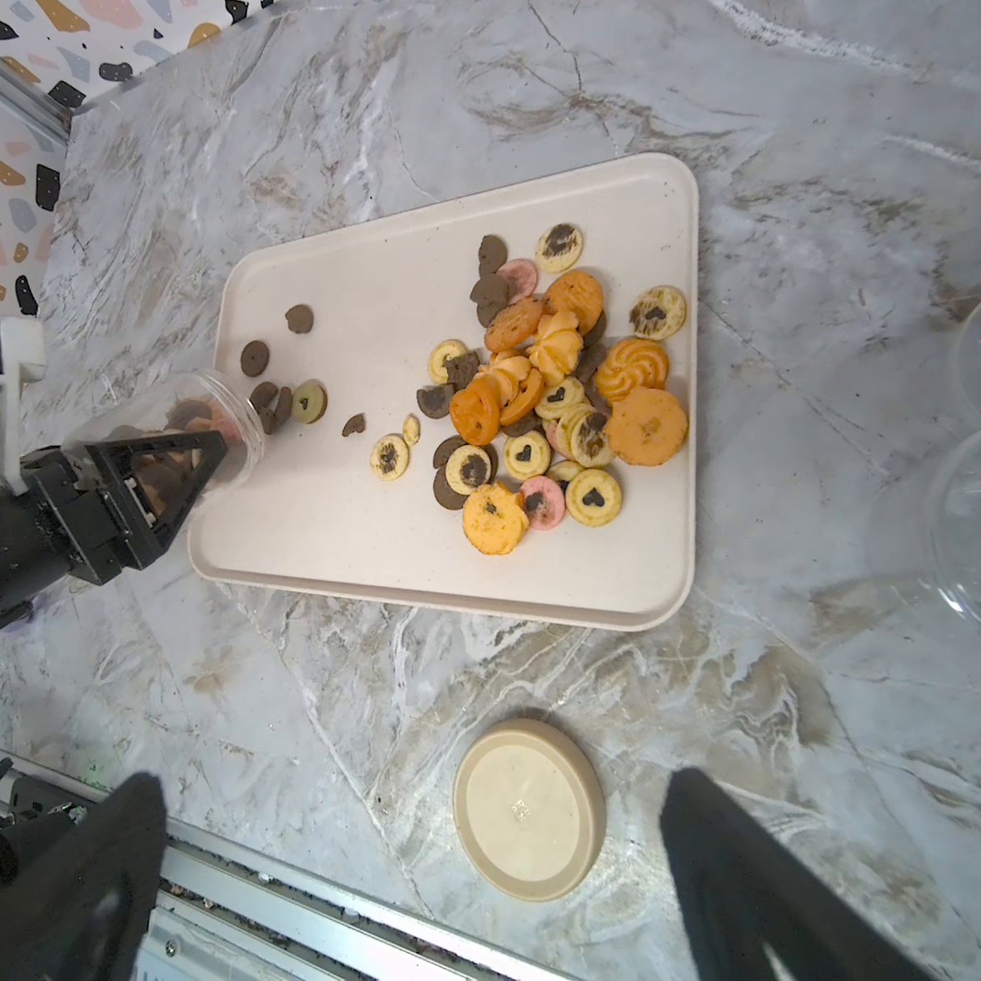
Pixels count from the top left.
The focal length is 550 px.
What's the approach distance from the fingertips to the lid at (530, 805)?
13.2 cm along the approach axis.
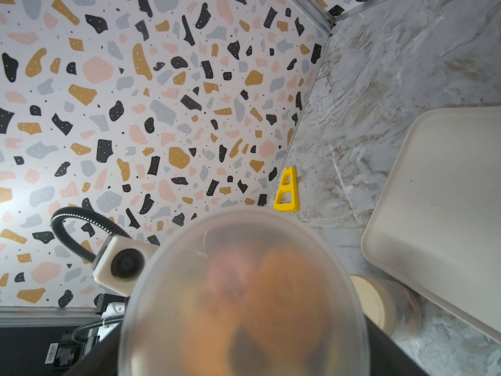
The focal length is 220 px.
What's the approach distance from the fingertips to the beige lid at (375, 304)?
13.5 cm along the approach axis.
